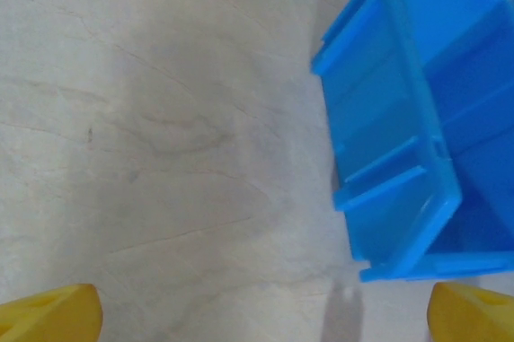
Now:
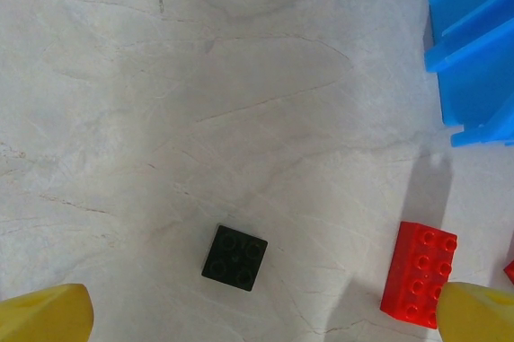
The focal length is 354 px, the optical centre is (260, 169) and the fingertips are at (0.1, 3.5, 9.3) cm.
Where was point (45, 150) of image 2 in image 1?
out of view
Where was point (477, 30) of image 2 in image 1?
[373, 181]
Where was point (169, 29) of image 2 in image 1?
[94, 157]
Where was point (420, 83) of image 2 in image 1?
[330, 220]
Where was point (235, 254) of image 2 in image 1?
out of view
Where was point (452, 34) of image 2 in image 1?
[353, 181]
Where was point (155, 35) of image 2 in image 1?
[78, 162]
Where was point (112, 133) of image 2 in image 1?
[10, 263]
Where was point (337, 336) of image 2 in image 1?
out of view
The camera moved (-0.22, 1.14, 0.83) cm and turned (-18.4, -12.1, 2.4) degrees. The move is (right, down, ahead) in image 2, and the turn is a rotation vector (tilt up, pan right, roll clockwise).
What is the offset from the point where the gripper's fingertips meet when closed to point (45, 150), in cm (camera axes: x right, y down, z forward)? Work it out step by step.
Match in image 1: out of view, so can't triangulate
Depth ≈ 21.4 cm
Right of the camera ≈ -13.2 cm
Down from the camera ≈ -1.2 cm
From the fingertips = (right, down, depth) - fingertips = (-13.2, -1.2, 21.4) - (0.1, 3.5, 9.3) = (-13.3, -4.7, 12.1) cm
If I closed now, would that point be between the fingertips? no
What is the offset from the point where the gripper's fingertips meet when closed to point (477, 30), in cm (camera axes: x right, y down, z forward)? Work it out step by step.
Match in image 1: (373, 181)
Lens distortion: small, but the parallax is too slight for a reliable depth
Depth ≈ 20.8 cm
Right of the camera ≈ 12.9 cm
Down from the camera ≈ -8.3 cm
From the fingertips = (right, down, depth) - fingertips = (12.9, -8.3, 20.8) - (0.1, 3.5, 9.3) = (12.8, -11.8, 11.5) cm
If I closed now, would that point be between the fingertips? no
